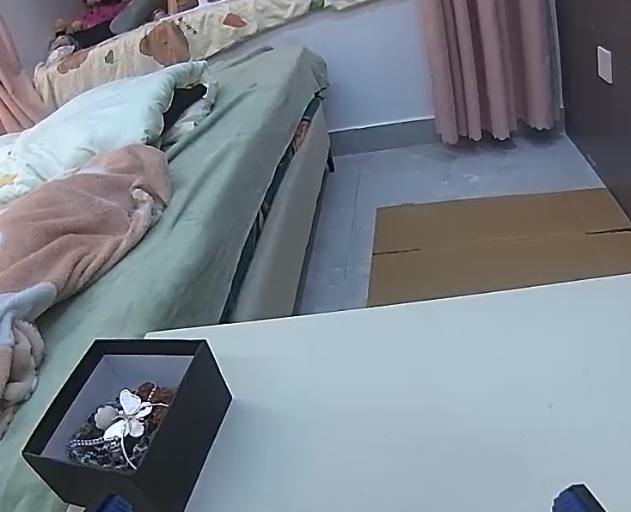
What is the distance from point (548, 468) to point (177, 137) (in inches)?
35.97

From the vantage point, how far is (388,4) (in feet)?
5.36

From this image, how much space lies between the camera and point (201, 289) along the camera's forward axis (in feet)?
2.11

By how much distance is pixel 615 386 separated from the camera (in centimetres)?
30.5

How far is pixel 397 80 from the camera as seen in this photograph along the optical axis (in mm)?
1775

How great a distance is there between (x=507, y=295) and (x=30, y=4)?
2454 millimetres

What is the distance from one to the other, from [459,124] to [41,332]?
1476 mm

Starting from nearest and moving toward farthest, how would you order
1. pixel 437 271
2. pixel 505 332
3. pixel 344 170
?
1. pixel 505 332
2. pixel 437 271
3. pixel 344 170

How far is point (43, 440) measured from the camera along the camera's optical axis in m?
0.32

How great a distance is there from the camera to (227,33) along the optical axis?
1739mm

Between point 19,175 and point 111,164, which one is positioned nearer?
point 111,164

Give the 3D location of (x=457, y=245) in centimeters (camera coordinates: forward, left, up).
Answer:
(129.0, -35.3, 3.2)

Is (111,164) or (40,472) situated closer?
(40,472)

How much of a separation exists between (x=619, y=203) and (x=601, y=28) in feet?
1.59

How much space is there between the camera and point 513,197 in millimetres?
1434

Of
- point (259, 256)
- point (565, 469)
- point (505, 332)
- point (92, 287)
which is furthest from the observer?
point (259, 256)

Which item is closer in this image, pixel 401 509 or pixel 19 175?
pixel 401 509

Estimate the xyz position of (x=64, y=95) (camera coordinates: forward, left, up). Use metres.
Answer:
(1.908, 1.010, 0.680)

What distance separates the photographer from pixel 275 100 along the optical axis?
1.18m

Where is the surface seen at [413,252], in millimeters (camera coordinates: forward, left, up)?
(1305, -244, 10)

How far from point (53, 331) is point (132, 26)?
206.0cm

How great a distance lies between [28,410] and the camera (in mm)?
436

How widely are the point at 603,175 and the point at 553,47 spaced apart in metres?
0.49
